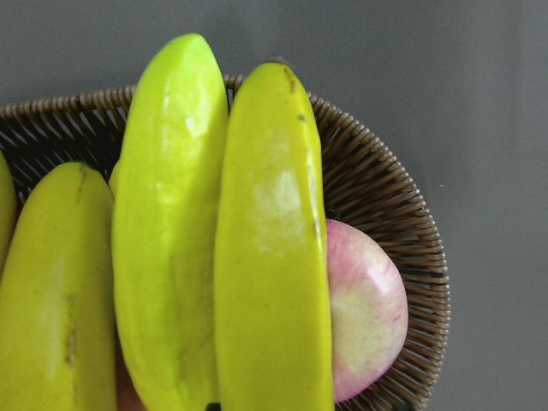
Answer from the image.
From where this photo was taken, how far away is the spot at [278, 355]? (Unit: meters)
0.121 m.
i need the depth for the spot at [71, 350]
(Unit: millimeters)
135 mm.
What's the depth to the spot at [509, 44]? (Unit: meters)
0.227 m.
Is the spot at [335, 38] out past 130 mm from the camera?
Yes.
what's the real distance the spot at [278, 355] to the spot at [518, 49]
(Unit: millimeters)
222 mm.
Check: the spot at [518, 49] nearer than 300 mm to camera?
Yes.
